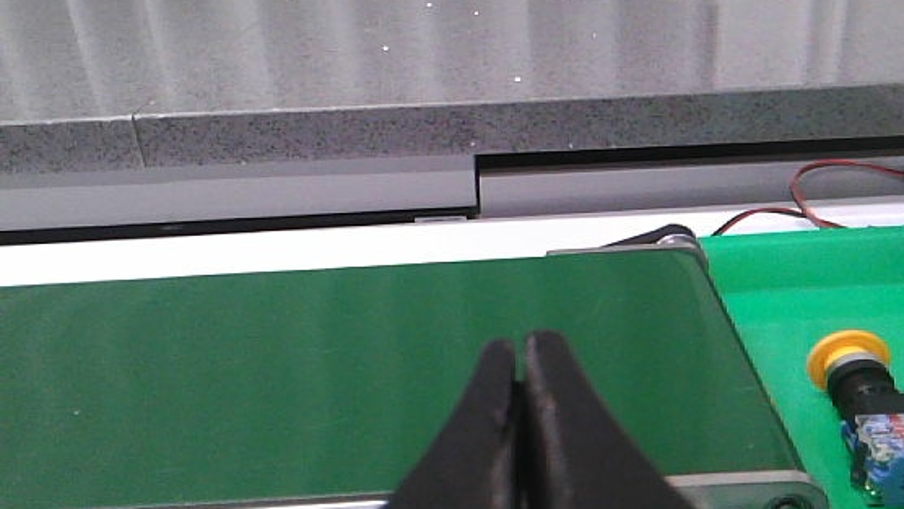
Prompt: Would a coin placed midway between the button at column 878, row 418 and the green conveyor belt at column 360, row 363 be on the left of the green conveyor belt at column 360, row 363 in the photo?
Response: no

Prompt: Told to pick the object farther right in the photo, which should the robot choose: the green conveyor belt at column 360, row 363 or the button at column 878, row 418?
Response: the button

